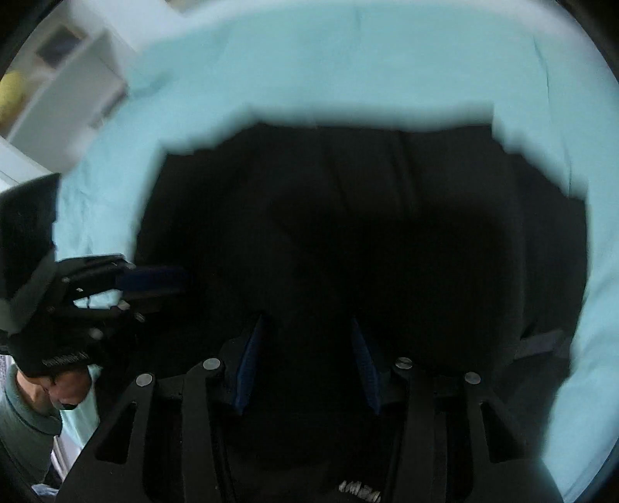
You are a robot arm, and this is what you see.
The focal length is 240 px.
Compute the norm of the vector from the spot at (198, 97) to the spot at (348, 99). (in centimeters) Just the number.
29.9
The spot at (223, 74) — depth, in centimeters? Just the number.
34.6
What's the difference between how far the spot at (198, 97) is and how far the spot at (251, 334) is from the camera, in centimeters? Just the number.
23.7
Estimate the distance from the camera to the spot at (348, 99). (in centimeters) Just the number.
24.6
please estimate depth for the spot at (306, 112)
(in centimeters) Just the number.
25.0
